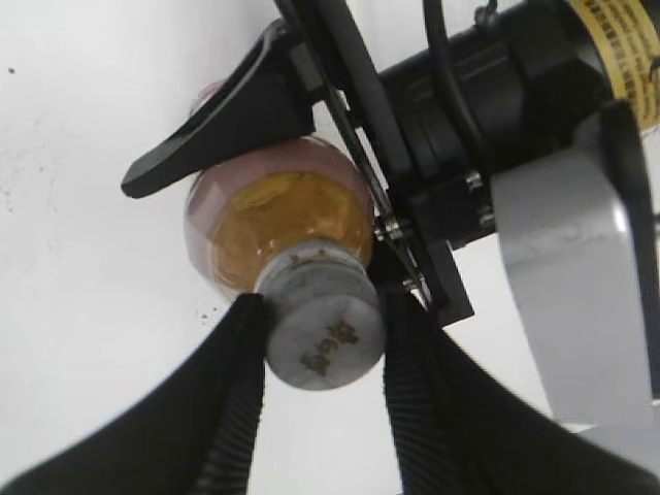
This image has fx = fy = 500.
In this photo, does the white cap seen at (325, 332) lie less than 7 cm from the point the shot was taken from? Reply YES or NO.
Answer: NO.
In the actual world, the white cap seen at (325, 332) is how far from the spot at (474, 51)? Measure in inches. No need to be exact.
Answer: About 4 in.
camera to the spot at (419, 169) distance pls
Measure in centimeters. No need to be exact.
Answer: About 15 cm.
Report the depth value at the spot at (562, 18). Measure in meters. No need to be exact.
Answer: About 0.15 m.
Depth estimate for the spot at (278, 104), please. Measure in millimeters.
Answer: About 149 mm.
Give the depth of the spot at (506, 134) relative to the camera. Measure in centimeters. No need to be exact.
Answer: About 15 cm.
